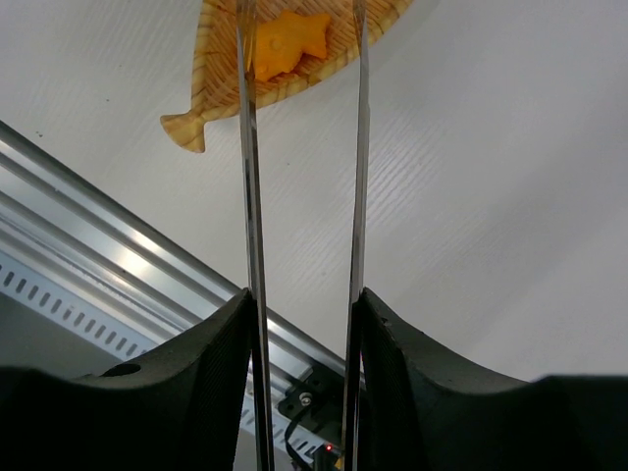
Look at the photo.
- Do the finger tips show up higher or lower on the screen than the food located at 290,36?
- lower
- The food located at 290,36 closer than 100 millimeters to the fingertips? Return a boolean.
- false
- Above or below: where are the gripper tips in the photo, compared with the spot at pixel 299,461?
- above
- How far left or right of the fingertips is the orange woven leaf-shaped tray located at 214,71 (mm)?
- left by 57 millimeters
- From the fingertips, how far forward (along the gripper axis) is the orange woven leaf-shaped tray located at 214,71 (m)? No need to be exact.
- 0.15 meters
